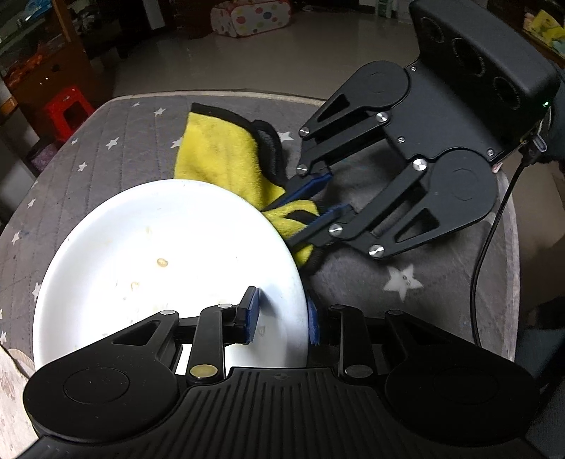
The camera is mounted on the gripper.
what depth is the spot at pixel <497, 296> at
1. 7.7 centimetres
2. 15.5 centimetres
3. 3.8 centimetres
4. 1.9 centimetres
2.
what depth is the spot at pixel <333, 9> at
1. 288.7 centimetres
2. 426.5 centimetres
1.
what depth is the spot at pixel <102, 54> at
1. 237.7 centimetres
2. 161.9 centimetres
1.
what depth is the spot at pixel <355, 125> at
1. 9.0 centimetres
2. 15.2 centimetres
2.
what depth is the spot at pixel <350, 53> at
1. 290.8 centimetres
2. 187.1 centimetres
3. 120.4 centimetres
2.
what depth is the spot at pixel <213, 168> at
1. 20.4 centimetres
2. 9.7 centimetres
1.
